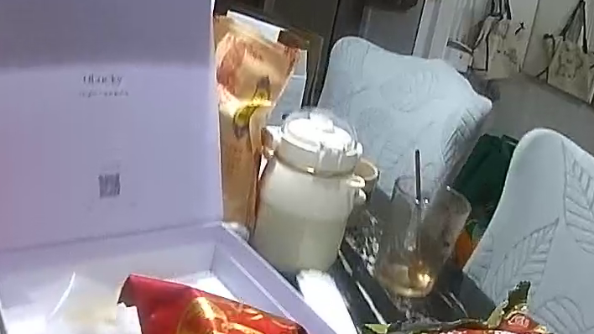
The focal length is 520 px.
Q: Which way along the image's horizontal axis does the lilac box @ [96, 120] need to go to meet the cream kettle @ [315, 177]? Reply with left or right. Answer in JSON.
A: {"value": "right"}
Q: Is the cream kettle @ [315, 177] thinner than 8 cm across? Answer in JSON.
A: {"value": false}
Q: To get the lilac box @ [96, 120] onto the cream kettle @ [315, 177], is the required image direction down or up? Answer in JSON.
A: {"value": "down"}
